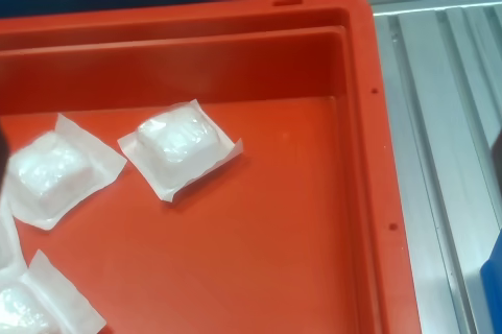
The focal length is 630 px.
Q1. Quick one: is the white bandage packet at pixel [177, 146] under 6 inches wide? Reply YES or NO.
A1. YES.

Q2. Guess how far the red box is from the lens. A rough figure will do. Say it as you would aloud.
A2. Sixteen inches.

